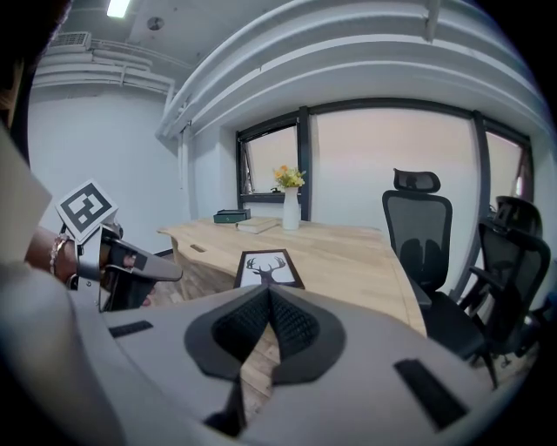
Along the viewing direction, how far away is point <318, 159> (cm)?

112.7

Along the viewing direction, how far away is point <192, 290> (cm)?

115.0

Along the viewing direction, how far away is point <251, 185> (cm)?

169.5

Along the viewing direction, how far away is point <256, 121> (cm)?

127.0

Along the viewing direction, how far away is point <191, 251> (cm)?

46.2

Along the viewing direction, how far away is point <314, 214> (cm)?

125.1

